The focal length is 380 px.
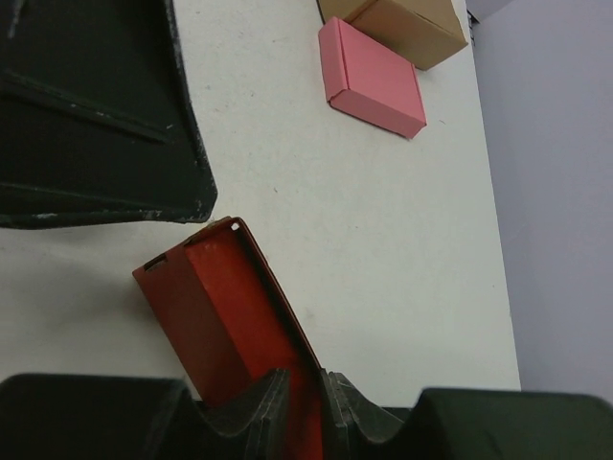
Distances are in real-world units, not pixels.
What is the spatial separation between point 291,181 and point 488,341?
0.287 m

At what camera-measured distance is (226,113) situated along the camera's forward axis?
0.868ft

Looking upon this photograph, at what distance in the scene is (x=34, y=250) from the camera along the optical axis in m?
0.178

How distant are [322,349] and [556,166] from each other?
1.549 feet

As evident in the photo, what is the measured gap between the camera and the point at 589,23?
0.549 m

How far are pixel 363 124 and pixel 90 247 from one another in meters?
0.260

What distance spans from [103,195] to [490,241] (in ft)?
1.529

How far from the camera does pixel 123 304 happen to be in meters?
0.196

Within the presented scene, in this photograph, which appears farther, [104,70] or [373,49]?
[373,49]

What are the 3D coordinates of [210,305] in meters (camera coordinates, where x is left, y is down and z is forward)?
(0.033, 0.027, 0.132)

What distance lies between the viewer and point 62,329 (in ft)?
0.582

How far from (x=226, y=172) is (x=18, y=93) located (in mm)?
183

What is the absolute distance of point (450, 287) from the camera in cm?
38.4

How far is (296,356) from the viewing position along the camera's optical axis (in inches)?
5.70

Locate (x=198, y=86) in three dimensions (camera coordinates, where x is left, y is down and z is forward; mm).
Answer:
(72, -97, 256)

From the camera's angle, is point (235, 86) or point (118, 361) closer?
point (118, 361)

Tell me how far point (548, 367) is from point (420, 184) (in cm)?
30.6

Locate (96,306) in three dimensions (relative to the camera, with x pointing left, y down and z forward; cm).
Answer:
(10.5, 3.9, 18.8)

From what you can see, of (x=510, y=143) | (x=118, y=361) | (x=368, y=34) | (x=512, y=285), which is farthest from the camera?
(x=510, y=143)

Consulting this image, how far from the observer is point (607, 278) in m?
0.455

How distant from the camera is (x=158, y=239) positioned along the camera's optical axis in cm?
21.5

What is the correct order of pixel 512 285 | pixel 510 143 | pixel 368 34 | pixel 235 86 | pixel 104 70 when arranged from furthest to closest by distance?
1. pixel 510 143
2. pixel 512 285
3. pixel 368 34
4. pixel 235 86
5. pixel 104 70

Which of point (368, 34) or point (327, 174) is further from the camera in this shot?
point (368, 34)
